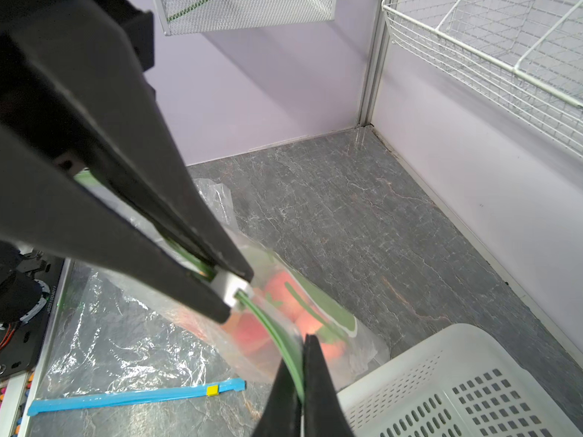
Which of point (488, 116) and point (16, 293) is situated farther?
point (488, 116)

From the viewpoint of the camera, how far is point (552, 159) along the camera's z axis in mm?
343

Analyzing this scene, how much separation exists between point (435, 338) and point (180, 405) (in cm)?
32.5

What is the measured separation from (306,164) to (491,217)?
15.31 inches

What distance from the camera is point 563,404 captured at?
12.54 inches

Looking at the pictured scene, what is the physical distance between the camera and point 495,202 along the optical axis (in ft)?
1.424

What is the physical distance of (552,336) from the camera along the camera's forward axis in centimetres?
36.8

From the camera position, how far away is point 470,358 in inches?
11.15

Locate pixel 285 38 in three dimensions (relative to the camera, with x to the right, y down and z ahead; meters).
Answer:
(-0.011, -0.375, 0.544)

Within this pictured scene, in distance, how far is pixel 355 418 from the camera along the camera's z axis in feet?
0.901

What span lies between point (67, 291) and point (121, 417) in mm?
221

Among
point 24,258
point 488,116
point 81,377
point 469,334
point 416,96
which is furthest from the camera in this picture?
point 416,96

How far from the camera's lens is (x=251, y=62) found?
0.554 m

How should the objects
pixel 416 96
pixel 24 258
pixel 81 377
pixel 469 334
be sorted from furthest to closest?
pixel 416 96 > pixel 24 258 > pixel 81 377 > pixel 469 334

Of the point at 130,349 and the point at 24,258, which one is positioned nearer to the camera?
the point at 130,349

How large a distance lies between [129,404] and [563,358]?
1.966 ft

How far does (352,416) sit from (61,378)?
387mm

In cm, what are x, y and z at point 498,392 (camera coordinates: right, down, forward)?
(22.2, 17.4, 26.6)

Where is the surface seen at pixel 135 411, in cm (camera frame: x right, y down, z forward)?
(-19.7, 22.8, 33.2)

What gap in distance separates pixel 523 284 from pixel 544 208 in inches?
5.02

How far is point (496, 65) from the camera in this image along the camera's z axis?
229 millimetres

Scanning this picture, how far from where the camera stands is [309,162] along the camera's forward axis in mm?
618

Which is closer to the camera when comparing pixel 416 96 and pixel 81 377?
pixel 81 377
